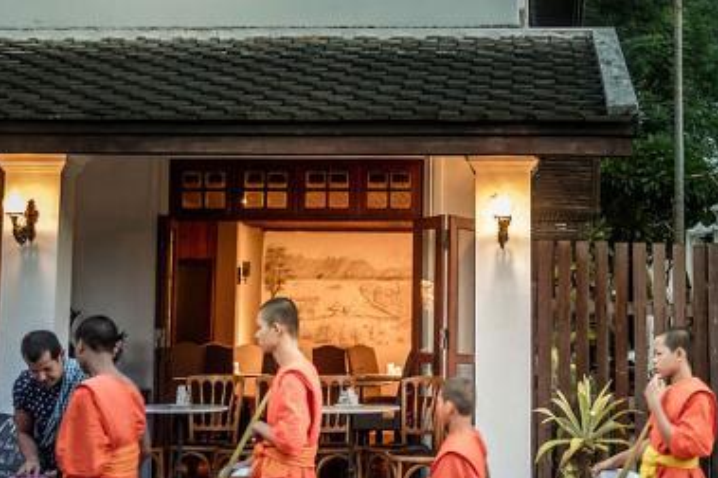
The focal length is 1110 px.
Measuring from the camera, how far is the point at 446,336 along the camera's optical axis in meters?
9.29

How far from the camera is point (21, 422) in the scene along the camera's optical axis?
20.7ft

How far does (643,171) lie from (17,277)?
1727 cm

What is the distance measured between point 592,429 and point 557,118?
8.49 feet

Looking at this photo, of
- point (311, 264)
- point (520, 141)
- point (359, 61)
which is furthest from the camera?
point (311, 264)

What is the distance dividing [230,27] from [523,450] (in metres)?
4.60

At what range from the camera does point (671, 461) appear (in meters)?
5.65

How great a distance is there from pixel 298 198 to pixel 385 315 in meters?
4.97

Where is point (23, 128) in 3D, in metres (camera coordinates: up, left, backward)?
(0.80, 2.40, -8.13)

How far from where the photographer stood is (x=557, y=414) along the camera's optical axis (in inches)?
376

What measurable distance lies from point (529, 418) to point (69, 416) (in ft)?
13.4

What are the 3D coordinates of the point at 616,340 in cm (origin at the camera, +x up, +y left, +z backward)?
(-89, -227, -971)

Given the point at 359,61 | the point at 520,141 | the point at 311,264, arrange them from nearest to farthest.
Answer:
the point at 520,141, the point at 359,61, the point at 311,264

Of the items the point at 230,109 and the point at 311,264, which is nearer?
the point at 230,109

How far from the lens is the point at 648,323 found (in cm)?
990

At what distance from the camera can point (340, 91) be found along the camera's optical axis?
8.42m

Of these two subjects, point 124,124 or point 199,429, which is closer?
point 124,124

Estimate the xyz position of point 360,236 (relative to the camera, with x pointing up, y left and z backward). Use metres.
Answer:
(0.04, -0.03, -15.05)

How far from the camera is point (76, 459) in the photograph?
5207 millimetres

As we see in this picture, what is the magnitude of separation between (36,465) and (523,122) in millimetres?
3890

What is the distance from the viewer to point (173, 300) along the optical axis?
10.7 metres

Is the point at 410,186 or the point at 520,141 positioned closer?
the point at 520,141

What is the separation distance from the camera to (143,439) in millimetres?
5668
